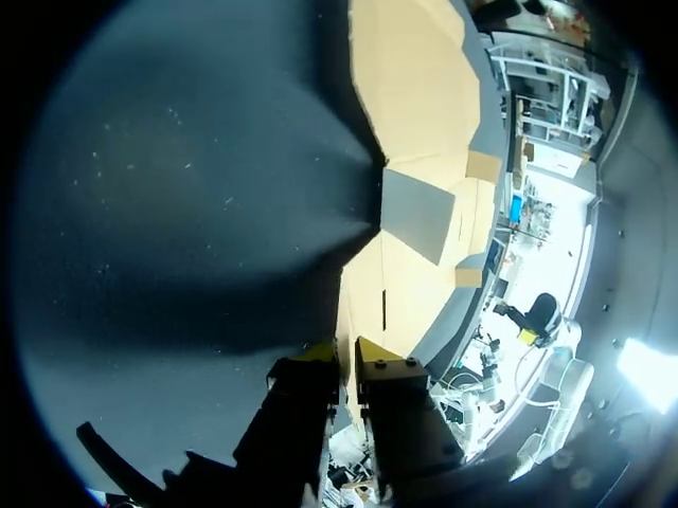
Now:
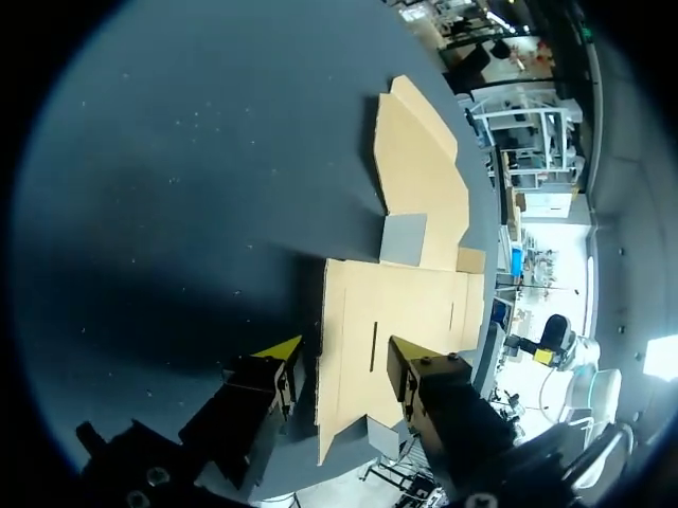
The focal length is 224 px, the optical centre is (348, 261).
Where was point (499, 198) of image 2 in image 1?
[508, 141]
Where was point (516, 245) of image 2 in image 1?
[518, 192]
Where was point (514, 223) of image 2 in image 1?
[519, 173]
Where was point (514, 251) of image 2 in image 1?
[514, 198]
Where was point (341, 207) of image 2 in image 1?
[332, 215]
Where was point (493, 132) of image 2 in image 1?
[509, 77]
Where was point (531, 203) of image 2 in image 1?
[539, 154]
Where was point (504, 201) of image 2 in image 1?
[513, 149]
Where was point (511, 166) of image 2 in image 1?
[524, 113]
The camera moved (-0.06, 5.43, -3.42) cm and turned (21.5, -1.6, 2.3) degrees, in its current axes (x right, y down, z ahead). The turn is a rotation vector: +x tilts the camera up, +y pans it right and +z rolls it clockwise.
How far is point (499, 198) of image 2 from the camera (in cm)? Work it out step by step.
In image 1: (508, 141)
Lens distortion: too large to triangulate
Depth by eye ~ 120.7 cm
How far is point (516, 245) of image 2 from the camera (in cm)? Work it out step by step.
In image 1: (518, 192)
Lens distortion: too large to triangulate
Depth by eye ~ 151.6 cm
